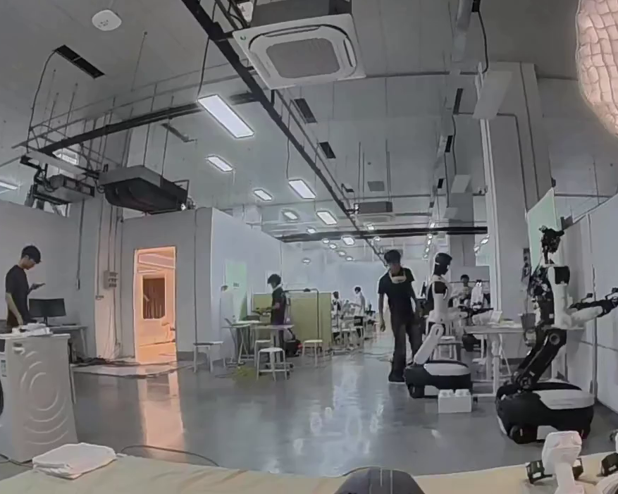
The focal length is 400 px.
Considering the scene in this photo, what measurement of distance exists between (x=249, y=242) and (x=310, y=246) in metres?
1.234

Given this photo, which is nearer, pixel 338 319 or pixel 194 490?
pixel 194 490

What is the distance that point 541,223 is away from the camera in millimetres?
3762

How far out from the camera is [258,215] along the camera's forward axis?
26.870 feet

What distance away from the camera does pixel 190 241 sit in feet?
24.467

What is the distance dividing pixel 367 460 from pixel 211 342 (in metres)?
5.067

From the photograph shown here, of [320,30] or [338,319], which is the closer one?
[320,30]

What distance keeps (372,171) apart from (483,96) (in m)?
3.801

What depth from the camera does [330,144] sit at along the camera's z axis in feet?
27.085

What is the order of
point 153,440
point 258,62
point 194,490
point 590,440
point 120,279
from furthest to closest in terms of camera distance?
point 120,279
point 258,62
point 153,440
point 590,440
point 194,490

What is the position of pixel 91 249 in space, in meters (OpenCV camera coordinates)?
(-4.267, -0.054, 7.209)

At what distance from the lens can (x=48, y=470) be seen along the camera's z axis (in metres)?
1.007

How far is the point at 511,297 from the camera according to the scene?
530.8 cm

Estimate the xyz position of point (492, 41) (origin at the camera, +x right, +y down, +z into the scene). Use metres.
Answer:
(2.707, -3.348, 5.393)

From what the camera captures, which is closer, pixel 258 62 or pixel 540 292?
pixel 540 292

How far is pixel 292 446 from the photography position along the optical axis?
2720 mm

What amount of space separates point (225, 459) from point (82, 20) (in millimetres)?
6063

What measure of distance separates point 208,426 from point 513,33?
6.566 meters

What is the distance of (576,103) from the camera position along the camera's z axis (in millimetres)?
5988

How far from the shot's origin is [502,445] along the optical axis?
224.7cm

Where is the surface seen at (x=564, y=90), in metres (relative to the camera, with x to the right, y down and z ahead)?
(4.513, -3.076, 6.046)

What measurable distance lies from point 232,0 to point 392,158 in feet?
14.628

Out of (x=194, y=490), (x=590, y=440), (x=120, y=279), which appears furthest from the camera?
(x=120, y=279)
